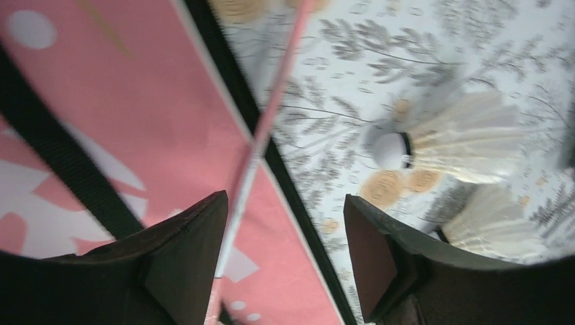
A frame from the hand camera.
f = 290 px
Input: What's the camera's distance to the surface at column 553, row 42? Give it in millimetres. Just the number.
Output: 221
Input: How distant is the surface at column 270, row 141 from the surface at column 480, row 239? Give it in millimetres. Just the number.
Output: 201
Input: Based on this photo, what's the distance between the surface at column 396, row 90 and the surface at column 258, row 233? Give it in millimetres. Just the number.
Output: 141
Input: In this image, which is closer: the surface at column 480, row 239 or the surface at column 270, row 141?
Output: surface at column 270, row 141
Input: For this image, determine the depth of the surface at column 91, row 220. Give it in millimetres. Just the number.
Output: 168
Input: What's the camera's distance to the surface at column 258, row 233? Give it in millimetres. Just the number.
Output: 210
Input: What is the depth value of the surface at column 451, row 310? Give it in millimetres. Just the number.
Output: 55
